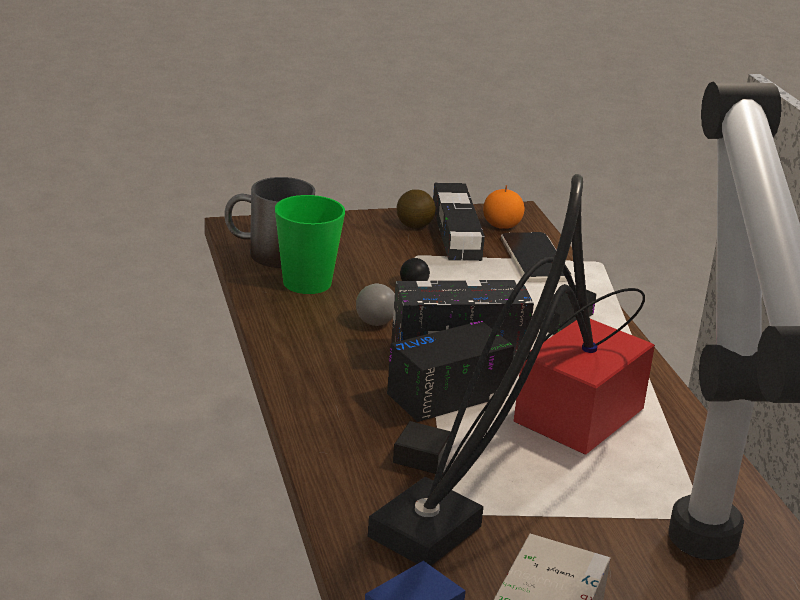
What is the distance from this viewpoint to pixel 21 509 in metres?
2.68

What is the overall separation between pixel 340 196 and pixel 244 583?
178.2cm

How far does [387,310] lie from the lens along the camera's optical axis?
1708 mm

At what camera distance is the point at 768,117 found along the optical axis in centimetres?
127.2

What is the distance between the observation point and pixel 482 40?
5.56 metres

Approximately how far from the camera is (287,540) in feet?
8.69

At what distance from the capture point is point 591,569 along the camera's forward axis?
1235 millimetres

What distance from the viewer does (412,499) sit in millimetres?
1368

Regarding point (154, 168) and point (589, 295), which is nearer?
point (589, 295)

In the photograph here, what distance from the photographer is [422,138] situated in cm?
456.3

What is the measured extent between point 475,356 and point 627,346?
17.2 cm

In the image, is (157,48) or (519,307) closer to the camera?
(519,307)

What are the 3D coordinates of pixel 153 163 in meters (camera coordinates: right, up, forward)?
(-0.759, 0.421, 4.229)

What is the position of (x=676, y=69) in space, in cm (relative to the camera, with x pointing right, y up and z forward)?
(108.6, 90.6, 539.4)

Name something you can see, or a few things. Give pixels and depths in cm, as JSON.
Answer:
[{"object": "ball", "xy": [375, 304], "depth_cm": 170.3}, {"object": "cup", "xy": [308, 241], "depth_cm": 175.2}]

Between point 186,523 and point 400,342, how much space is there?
124.7cm

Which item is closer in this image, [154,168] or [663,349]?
[663,349]

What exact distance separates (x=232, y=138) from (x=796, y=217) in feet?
11.44
